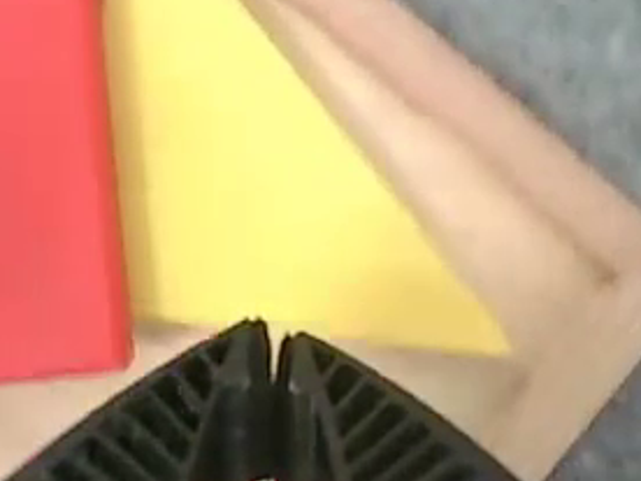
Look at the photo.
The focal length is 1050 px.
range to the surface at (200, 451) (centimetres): 10.9
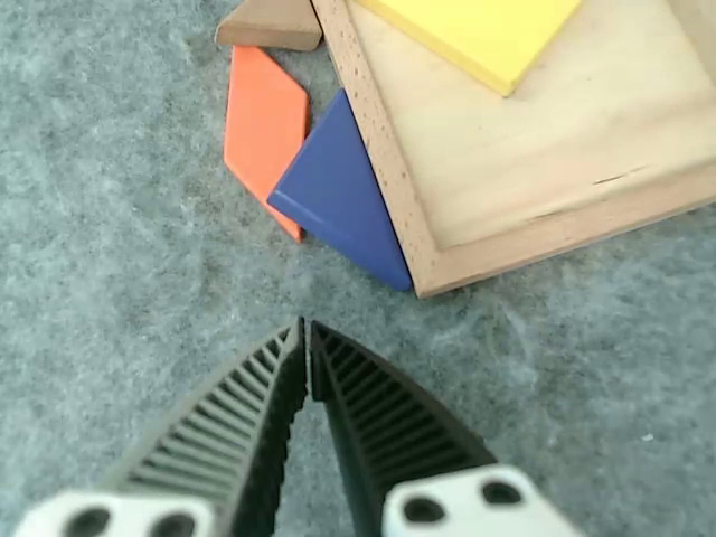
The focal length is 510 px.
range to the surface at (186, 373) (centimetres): 13.7
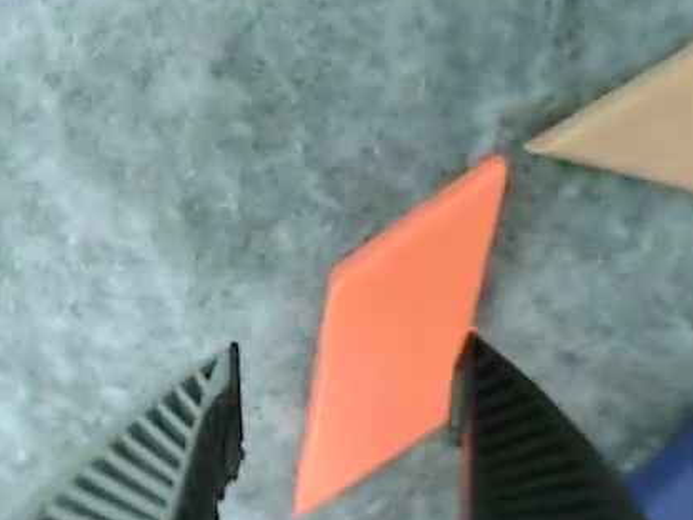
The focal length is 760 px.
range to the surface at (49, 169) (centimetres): 11.9
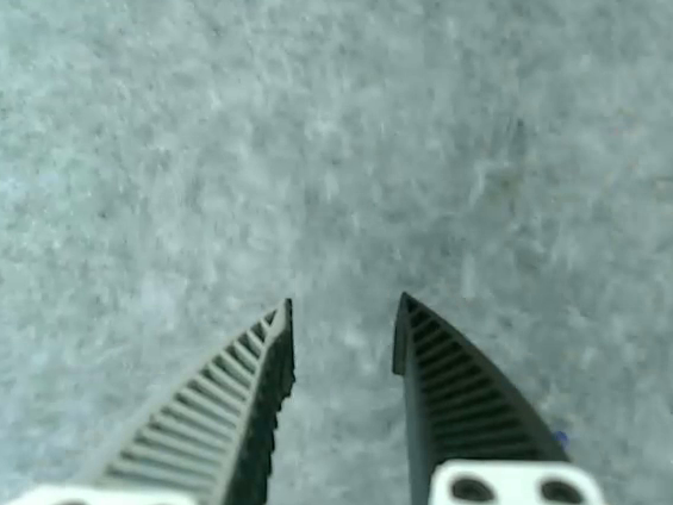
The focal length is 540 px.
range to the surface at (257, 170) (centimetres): 16.3
